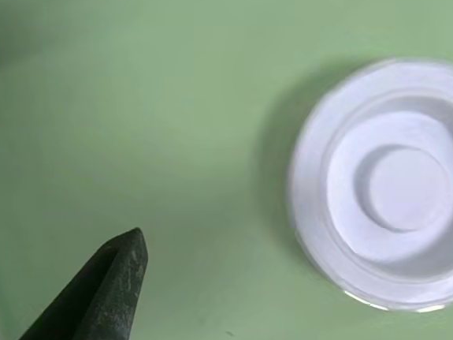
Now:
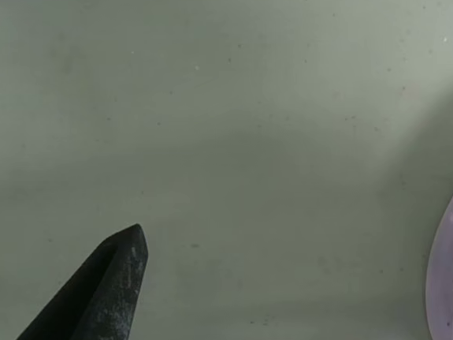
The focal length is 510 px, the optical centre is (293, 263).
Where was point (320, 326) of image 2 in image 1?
[225, 252]
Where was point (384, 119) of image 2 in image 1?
[244, 121]
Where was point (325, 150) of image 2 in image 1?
[213, 143]
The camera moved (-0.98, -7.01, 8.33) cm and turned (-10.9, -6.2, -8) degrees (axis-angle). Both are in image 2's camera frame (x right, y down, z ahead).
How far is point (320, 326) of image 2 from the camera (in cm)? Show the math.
In image 1: (225, 252)
Lens distortion: small
With the camera's turn undone = (225, 252) rotated by (10.9, 6.2, 8) degrees = (289, 148)
Parallax in y = 148 - 326 = -178 px
Pixels from centre = 148 - 263 = -115 px
Depth = (focal length · move down - pixels from centre · move ahead) / parallax = (510 · (-7.01) - (-115) · 8.33) / (-178) = (-3575.1 - (-957.95)) / (-178) = -2617.15 / (-178) = 14.7 cm
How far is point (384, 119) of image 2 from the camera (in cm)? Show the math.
In image 1: (244, 121)
Lens distortion: small
With the camera's turn undone = (244, 121) rotated by (10.9, 6.2, 8) degrees = (327, 8)
Parallax in y = 8 - 119 = -111 px
Pixels from centre = 8 - 263 = -255 px
Depth = (focal length · move down - pixels from centre · move ahead) / parallax = (510 · (-7.01) - (-255) · 8.33) / (-111) = (-3575.1 - (-2124.15)) / (-111) = -1450.95 / (-111) = 13.1 cm
